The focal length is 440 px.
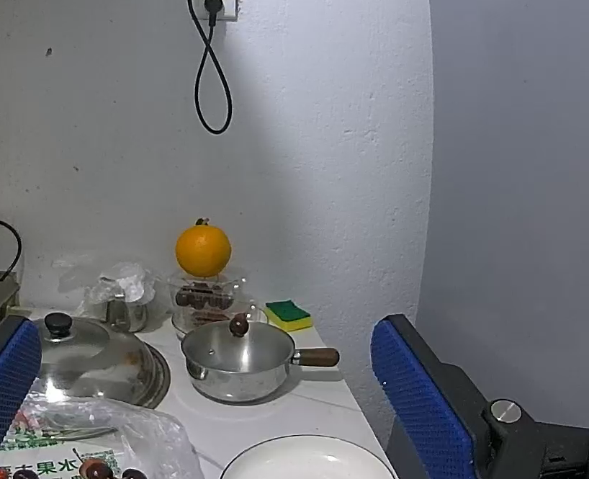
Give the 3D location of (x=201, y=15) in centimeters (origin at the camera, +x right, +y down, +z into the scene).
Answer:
(-16.7, -42.8, 75.9)

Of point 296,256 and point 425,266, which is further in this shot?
point 296,256

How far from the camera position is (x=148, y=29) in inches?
29.40

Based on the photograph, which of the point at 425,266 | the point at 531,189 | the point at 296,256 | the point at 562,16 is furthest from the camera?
the point at 296,256

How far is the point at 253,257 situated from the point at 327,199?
0.191 metres

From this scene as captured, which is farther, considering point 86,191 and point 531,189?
point 86,191

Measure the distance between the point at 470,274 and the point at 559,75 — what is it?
30.4 cm

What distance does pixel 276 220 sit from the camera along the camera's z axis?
2.917ft

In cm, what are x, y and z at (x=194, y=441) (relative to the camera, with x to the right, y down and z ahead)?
(-11.4, 25.7, 50.9)

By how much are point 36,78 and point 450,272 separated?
829 millimetres

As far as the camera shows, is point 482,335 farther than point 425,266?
No

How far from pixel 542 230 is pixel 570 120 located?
13.0 centimetres

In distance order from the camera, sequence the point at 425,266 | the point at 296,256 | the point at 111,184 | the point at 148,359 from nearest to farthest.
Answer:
1. the point at 148,359
2. the point at 425,266
3. the point at 111,184
4. the point at 296,256

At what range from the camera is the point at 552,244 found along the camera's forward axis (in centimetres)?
45.0

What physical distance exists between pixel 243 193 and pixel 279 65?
10.31 inches

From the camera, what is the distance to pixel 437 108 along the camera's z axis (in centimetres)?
67.2

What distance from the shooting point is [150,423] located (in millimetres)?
452

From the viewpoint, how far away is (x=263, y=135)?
0.844m

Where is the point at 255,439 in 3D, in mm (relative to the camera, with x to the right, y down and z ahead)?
(-39, 255, 524)

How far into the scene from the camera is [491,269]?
0.564 m

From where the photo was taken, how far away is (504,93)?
0.509 metres

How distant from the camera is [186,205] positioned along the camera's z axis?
2.769 ft
